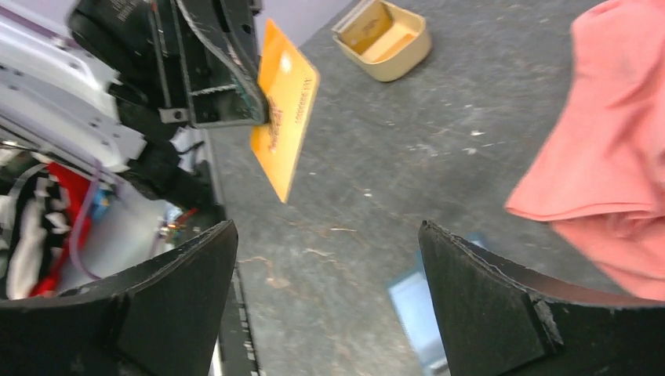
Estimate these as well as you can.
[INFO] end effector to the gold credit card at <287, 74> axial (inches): 2.6
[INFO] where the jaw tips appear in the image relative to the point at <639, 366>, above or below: above
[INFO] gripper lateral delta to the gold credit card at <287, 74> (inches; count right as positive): -0.8
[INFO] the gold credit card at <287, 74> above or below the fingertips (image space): above
